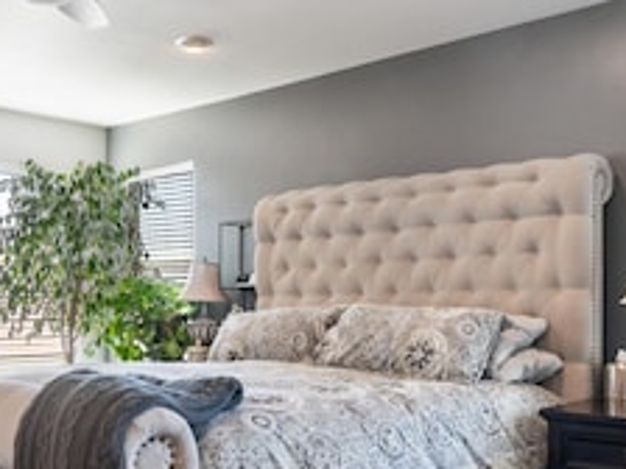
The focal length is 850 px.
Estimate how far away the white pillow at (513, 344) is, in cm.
368.9
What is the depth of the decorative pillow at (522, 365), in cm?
362.3
